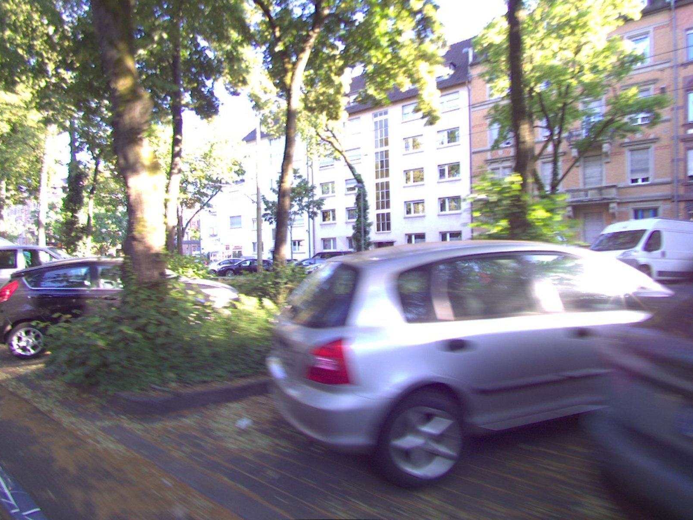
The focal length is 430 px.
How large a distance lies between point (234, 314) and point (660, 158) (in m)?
30.2

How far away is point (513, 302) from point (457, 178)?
33.6 meters

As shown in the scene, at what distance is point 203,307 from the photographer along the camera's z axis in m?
5.81

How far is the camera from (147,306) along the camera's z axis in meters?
5.13

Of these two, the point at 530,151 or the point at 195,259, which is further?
the point at 530,151

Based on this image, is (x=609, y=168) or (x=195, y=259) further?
(x=609, y=168)

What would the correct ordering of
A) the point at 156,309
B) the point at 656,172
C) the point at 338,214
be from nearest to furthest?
the point at 156,309
the point at 656,172
the point at 338,214

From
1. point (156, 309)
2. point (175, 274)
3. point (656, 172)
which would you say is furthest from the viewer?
point (656, 172)

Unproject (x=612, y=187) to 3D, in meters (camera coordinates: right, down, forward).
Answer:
(16.84, -4.46, 27.71)

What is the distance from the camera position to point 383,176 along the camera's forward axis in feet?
137

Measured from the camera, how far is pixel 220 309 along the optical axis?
556cm

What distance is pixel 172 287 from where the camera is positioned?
5207 millimetres

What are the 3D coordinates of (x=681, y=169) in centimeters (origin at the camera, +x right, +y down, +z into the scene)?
(2011, -528, 2631)

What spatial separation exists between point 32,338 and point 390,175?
113ft

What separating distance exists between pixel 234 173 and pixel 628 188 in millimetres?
29257

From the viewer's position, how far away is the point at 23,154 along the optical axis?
826 inches

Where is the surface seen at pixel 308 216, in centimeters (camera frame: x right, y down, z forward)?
(-400, -441, 4476)

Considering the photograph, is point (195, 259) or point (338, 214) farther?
point (338, 214)

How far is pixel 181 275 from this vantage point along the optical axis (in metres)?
5.20

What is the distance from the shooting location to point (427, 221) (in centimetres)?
3679

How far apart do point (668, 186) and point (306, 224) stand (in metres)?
30.2

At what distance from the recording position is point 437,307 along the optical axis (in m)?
4.33

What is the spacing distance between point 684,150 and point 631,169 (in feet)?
9.15
